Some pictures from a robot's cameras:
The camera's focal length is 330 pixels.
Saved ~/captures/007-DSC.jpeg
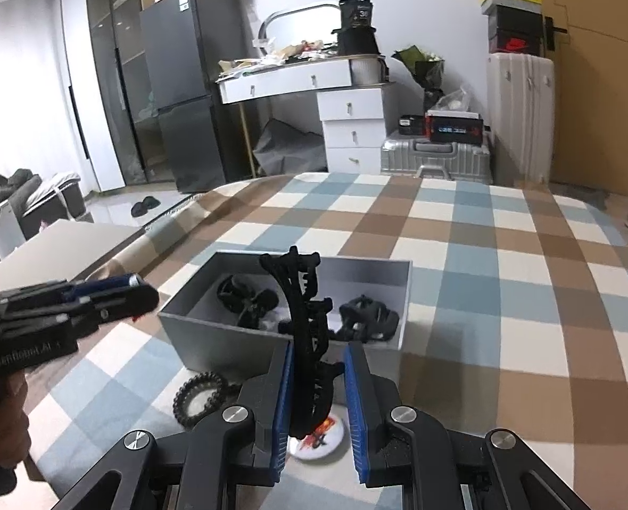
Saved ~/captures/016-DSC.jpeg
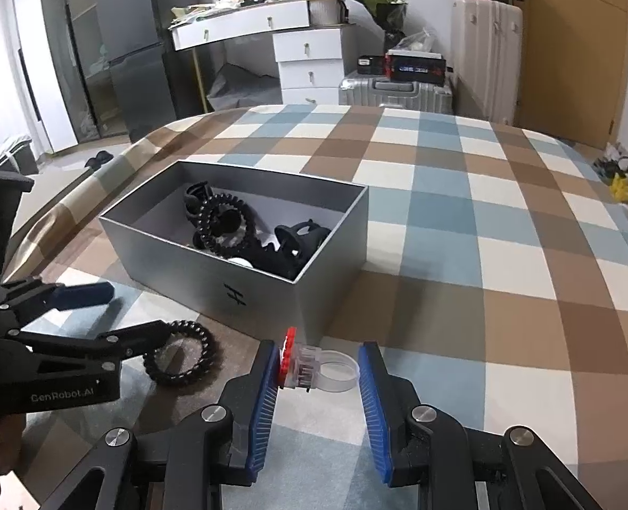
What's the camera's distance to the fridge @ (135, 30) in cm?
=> 137.7 cm
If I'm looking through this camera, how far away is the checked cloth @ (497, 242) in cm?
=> 24.9 cm
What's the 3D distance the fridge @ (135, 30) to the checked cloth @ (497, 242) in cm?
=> 211.2 cm
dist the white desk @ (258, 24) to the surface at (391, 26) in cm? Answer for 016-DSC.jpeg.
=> 67.9 cm
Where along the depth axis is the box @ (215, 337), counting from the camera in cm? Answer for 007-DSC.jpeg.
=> 22.1 cm
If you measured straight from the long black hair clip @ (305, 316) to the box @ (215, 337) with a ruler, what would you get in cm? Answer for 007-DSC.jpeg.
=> 11.9 cm
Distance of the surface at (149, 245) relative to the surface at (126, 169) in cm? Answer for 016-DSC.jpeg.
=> 29.5 cm
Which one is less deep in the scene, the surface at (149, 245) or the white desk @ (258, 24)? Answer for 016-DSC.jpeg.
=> the surface at (149, 245)
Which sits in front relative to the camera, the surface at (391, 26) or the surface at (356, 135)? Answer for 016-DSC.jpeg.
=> the surface at (356, 135)
